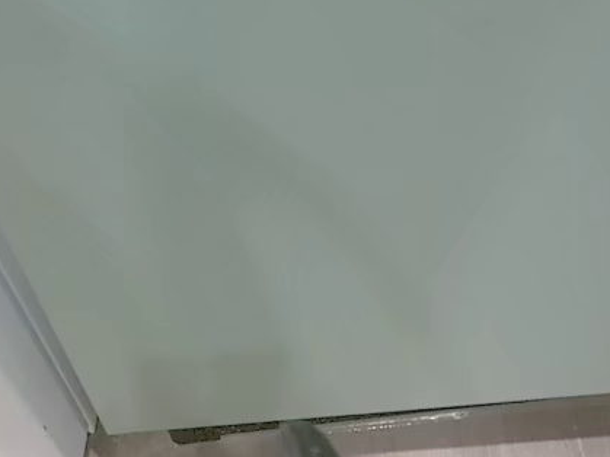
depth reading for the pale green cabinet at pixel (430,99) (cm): 26.0
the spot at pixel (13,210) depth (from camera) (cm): 26.7
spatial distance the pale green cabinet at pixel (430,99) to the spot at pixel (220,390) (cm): 19.0
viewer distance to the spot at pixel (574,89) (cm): 26.5
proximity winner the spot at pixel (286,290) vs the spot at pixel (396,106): spot at pixel (396,106)
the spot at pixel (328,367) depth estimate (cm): 36.6
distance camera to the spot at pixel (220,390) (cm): 37.3
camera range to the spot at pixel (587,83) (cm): 26.5
